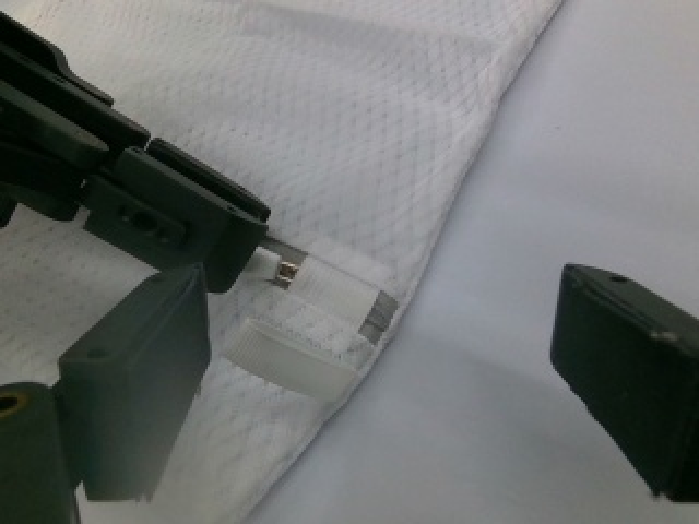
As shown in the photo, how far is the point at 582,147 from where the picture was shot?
167 mm

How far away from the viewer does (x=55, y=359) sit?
15.6 centimetres

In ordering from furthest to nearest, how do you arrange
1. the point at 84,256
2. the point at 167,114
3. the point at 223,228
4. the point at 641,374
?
the point at 167,114 > the point at 84,256 > the point at 223,228 > the point at 641,374

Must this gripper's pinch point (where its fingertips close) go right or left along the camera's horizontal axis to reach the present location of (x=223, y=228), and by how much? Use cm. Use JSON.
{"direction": "left", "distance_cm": 3.8}

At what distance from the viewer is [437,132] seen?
0.587ft

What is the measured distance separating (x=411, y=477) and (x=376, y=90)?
147 mm

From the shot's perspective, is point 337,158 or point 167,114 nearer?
point 337,158

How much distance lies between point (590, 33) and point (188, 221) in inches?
7.01

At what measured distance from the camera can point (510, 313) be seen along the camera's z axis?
141 millimetres

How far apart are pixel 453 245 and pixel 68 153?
0.11 metres

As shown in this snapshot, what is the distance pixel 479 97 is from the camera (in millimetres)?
183

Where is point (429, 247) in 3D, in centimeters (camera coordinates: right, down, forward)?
(2.6, -0.5, 15.5)

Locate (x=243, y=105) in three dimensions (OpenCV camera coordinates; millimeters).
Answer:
(-45, -67, 202)

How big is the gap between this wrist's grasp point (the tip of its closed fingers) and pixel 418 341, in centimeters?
3.5

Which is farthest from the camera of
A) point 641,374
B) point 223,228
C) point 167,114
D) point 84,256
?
point 167,114

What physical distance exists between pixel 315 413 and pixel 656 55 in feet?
0.60

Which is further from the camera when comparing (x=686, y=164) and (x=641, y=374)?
(x=686, y=164)

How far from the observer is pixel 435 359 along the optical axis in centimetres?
13.8

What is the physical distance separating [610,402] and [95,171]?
12.0 cm

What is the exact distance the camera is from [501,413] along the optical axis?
128 mm

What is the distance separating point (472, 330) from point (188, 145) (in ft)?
0.44

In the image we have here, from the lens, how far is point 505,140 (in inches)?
6.82

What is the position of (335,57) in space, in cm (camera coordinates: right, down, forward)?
(-0.6, -9.2, 21.2)

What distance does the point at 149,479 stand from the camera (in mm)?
73

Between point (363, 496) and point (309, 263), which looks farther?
point (309, 263)

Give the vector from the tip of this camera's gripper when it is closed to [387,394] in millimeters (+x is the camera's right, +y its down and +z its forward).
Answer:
(4, 29, 22)

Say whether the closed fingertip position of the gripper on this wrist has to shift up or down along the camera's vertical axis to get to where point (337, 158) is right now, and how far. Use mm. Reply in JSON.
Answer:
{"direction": "up", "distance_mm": 48}
